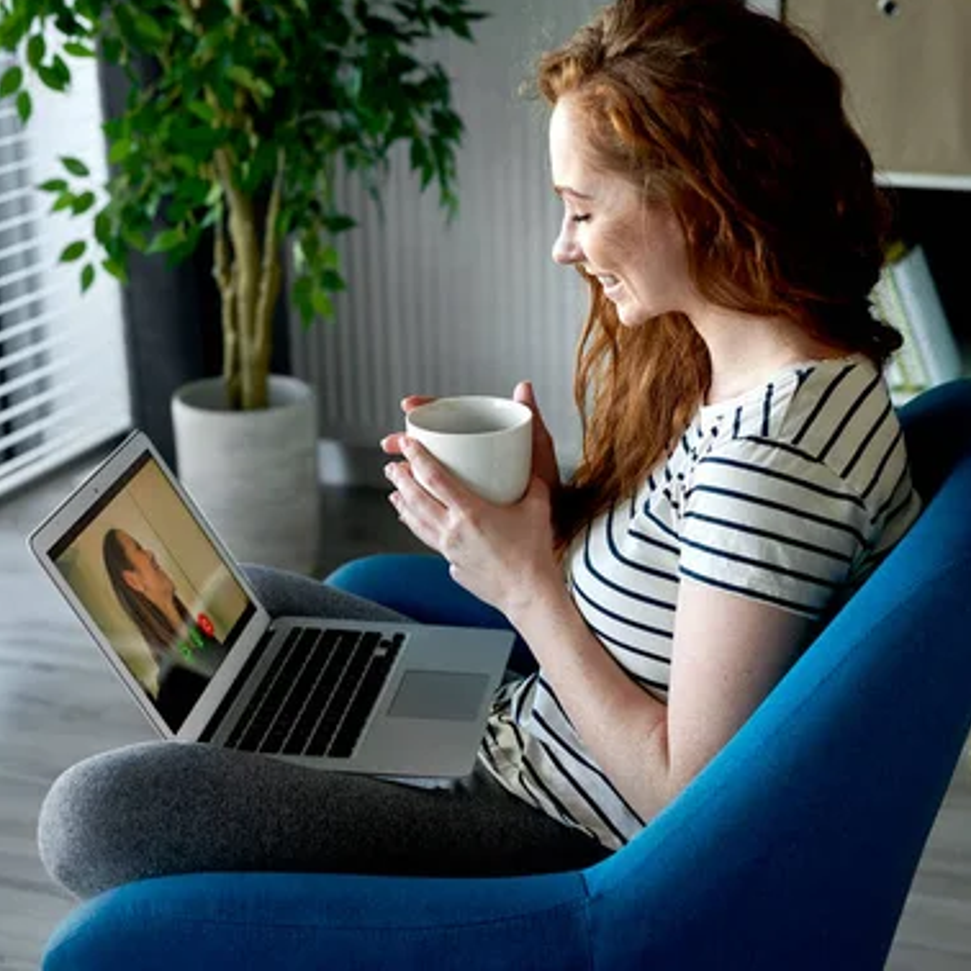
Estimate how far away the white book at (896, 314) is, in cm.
310.2
